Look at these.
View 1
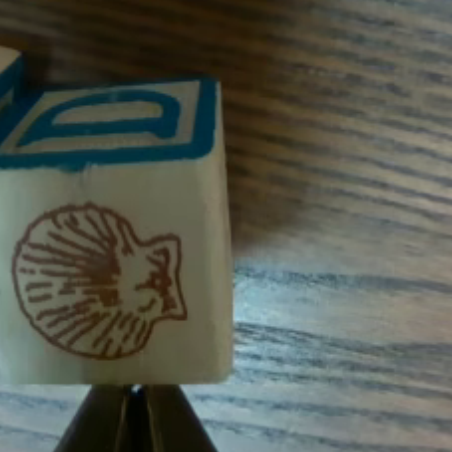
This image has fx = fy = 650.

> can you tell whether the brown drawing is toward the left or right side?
left
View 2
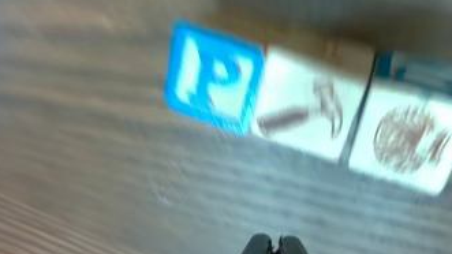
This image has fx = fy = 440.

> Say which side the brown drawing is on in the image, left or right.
right
